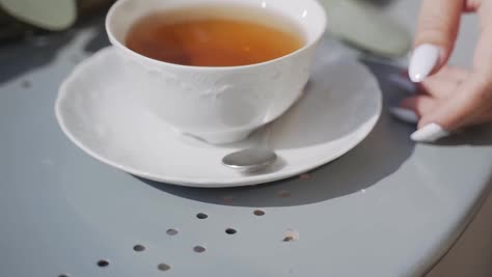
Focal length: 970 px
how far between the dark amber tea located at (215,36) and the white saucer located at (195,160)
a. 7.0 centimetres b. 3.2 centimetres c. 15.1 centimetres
a.
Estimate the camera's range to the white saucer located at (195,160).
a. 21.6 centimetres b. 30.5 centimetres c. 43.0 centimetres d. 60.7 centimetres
c.
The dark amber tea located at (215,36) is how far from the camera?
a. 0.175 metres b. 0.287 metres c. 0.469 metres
c.
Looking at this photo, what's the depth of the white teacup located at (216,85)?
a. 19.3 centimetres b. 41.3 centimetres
b.
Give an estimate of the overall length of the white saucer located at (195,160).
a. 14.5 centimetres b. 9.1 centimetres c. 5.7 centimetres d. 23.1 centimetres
a.
